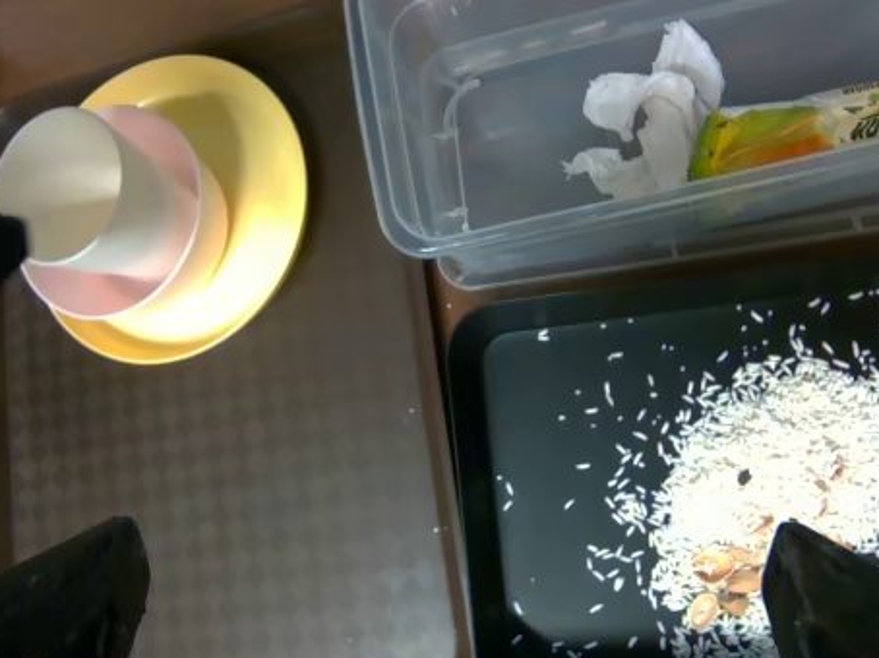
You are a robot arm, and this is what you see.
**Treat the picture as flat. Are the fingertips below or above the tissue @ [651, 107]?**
below

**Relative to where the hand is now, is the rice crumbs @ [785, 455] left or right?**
right

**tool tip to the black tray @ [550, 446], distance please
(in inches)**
9.0 inches

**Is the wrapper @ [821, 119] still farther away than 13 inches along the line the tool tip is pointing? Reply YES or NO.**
NO

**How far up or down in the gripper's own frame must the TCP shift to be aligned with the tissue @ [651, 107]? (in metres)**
0.051 metres up

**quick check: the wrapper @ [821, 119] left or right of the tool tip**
right

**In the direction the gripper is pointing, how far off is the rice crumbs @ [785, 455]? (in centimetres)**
17.2 centimetres

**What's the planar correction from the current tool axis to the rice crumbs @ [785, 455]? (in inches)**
6.1 inches right; 3.8 inches down

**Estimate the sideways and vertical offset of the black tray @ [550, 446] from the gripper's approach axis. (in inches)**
2.0 inches right; 4.2 inches down

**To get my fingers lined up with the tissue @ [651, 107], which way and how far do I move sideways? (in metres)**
0.092 metres right

